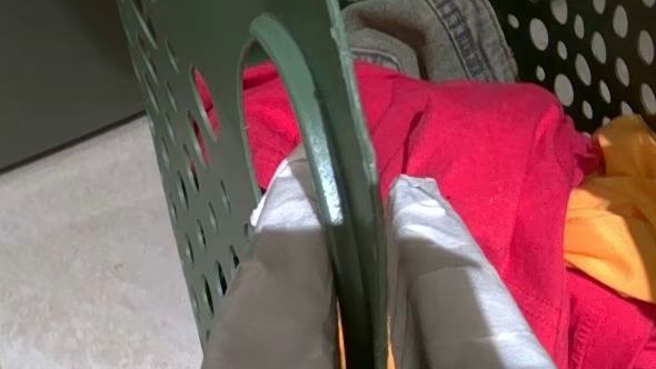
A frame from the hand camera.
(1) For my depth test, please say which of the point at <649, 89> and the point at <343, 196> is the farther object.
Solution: Farther: the point at <649, 89>
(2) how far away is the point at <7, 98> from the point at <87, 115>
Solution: Straight line: 8.2 centimetres.
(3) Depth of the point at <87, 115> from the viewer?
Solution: Estimated at 55.3 centimetres.
